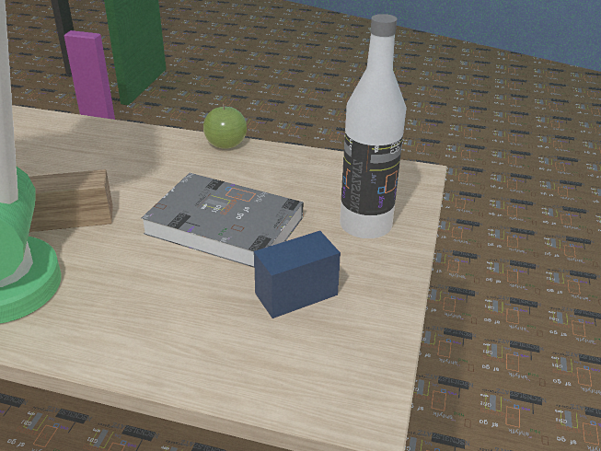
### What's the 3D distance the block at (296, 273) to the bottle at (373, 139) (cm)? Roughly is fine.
Approximately 20 cm

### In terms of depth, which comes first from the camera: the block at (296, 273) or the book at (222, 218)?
The block

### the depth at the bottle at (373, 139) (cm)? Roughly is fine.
Approximately 83 cm

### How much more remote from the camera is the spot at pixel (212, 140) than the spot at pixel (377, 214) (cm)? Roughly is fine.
Approximately 19 cm

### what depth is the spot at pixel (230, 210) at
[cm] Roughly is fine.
Approximately 92 cm

